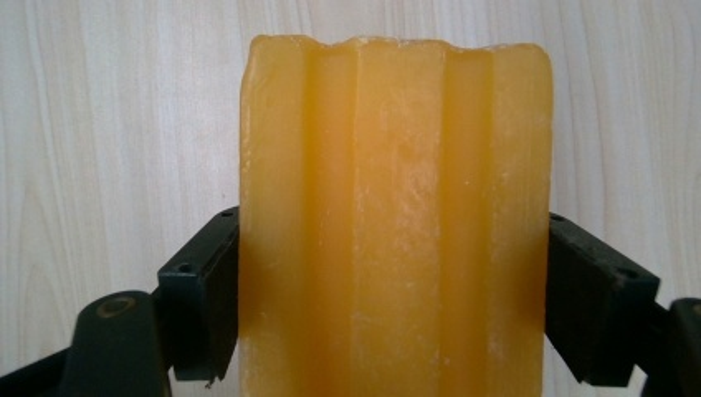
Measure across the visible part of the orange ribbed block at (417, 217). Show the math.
Physical size: about 6.6 cm
Edge pixels: (240, 216), (548, 219)
Apparent size = sqrt((548 - 240)^2 + (219 - 216)^2) = 308 px
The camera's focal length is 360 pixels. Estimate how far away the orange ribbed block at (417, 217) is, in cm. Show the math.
Distance = focal length * physical size / apparent size = 360 * 6.6 / 308 = 7.7 cm
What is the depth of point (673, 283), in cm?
18.6
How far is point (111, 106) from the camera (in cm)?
18.5
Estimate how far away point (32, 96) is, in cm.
18.5
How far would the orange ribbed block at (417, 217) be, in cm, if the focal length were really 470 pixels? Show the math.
Distance = focal length * physical size / apparent size = 470 * 6.6 / 308 = 10.1 cm
